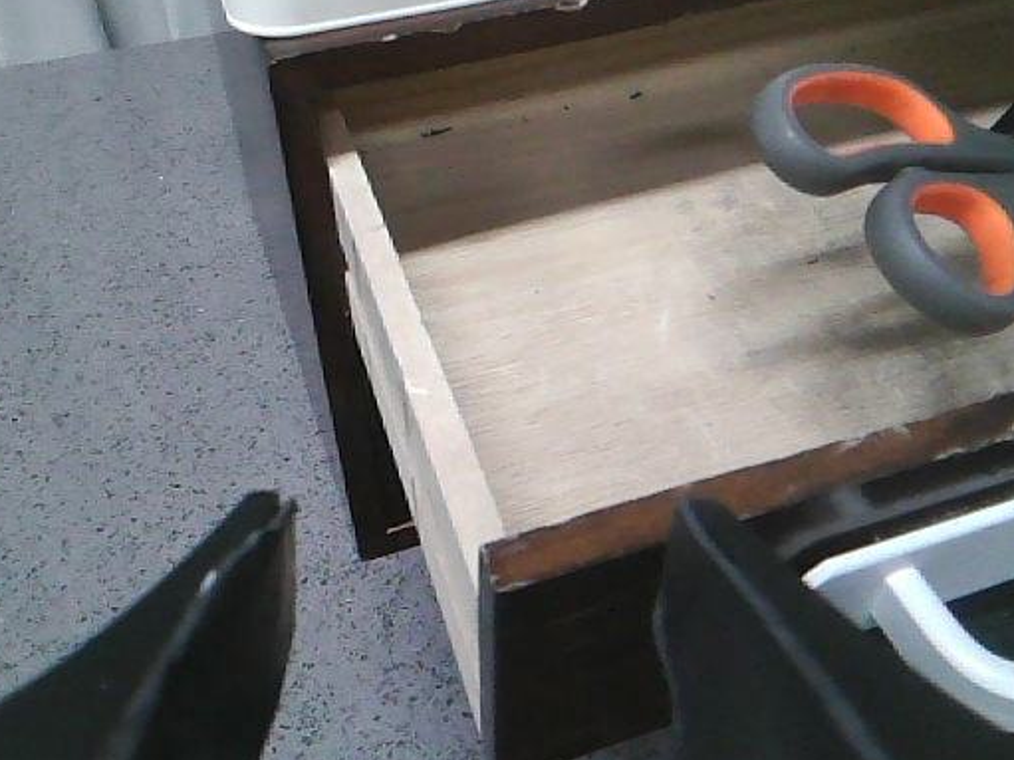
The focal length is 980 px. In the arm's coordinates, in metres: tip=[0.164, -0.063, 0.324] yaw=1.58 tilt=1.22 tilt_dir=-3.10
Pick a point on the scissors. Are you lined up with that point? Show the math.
Scissors: pixel (985, 177)
Where the gripper would land if lowered vertically: below the picture
Error right in the picture: about 0.128 m
Error up in the picture: about 0.144 m
Picture right, in the arm's axes = (cos(yaw), sin(yaw)) = (cos(1.58), sin(1.58)) = (-0.009, 1.000)
Picture up, in the arm's axes = (-sin(yaw), cos(yaw)) = (-1.000, -0.009)
Move = error right * picture right + error up * picture up = 0.128 * (-0.009, 1.000) + 0.144 * (-1.000, -0.009) = (-0.145, 0.127) m
New position = tip + move = (0.164, -0.063) + (-0.145, 0.127) = (0.019, 0.064) m
Length of the move = sqrt((-0.145)^2 + 0.127^2) = 0.193 m
Lined up (within 0.02 m)? 0.193 >= 0.02, so no
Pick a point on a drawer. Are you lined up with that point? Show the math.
Drawer: pixel (602, 324)
Where the gripper would land if lowered vertically: below the picture
Error right in the picture: about 0.033 m
Error up in the picture: about 0.155 m
Picture right, in the arm's axes = (cos(yaw), sin(yaw)) = (cos(1.58), sin(1.58)) = (-0.009, 1.000)
Picture up, in the arm's axes = (-sin(yaw), cos(yaw)) = (-1.000, -0.009)
Move = error right * picture right + error up * picture up = 0.033 * (-0.009, 1.000) + 0.155 * (-1.000, -0.009) = (-0.155, 0.032) m
New position = tip + move = (0.164, -0.063) + (-0.155, 0.032) = (0.009, -0.031) m
Length of the move = sqrt((-0.155)^2 + 0.032^2) = 0.158 m
Lined up (within 0.02 m)? 0.158 >= 0.02, so no
